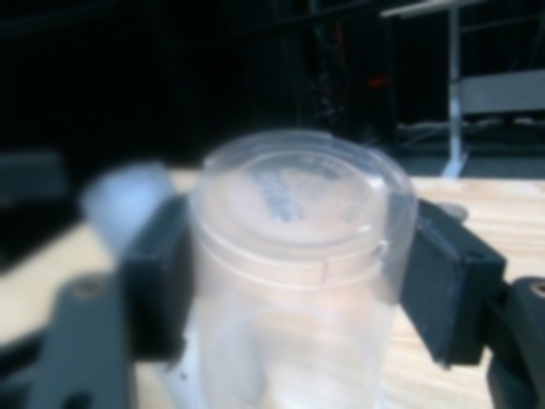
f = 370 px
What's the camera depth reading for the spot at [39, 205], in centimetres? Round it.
109
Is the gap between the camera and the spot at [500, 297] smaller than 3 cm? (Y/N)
N
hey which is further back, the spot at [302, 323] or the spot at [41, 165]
spot at [41, 165]
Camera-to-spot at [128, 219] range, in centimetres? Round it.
19
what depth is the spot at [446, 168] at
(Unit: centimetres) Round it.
167
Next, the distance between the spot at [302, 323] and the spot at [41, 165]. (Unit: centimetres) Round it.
19
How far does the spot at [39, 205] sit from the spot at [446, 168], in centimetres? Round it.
159
